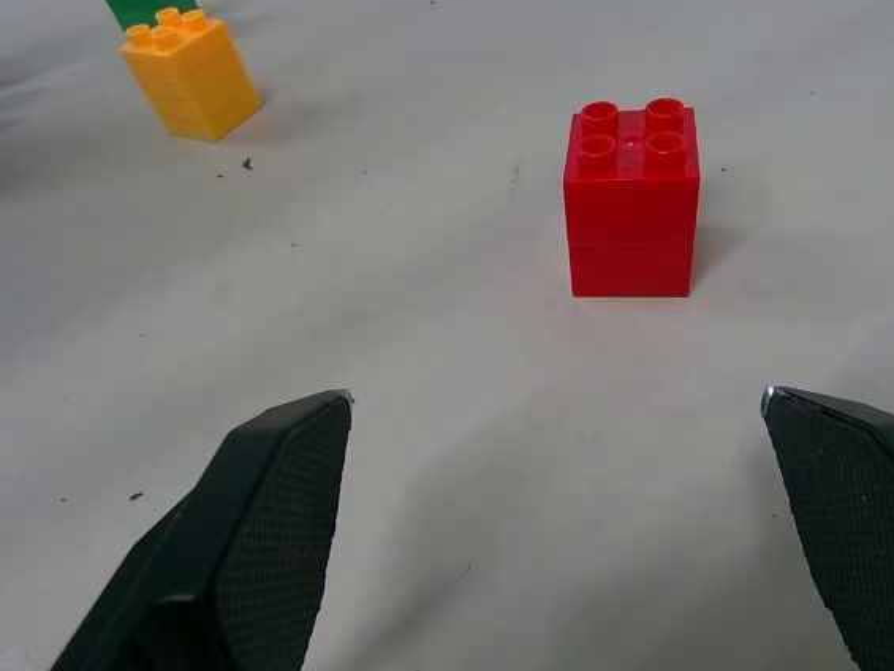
How wide is the yellow cube at (184, 64), for grasping purposes in mm?
=> 39 millimetres.
Which one's nearer, the red cube at (630, 182) or the yellow cube at (184, 64)?
=> The red cube.
How about the red cube at (630, 182), does it exceed 40 millimetres across? True or false?
=> False.
The red cube at (630, 182) is how far from the yellow cube at (184, 64) in mm?
=> 189 millimetres.
